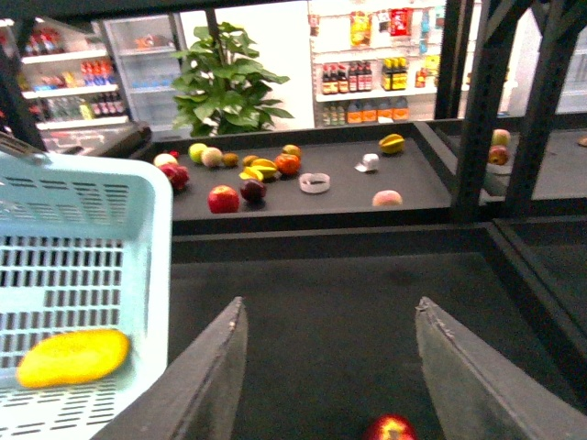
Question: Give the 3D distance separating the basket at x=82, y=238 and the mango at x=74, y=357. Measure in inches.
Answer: 6.6 inches

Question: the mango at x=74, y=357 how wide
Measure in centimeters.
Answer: 6.4 centimeters

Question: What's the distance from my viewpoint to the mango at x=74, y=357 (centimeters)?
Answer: 43.8 centimeters

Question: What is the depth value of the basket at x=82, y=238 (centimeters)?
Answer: 52.2 centimeters

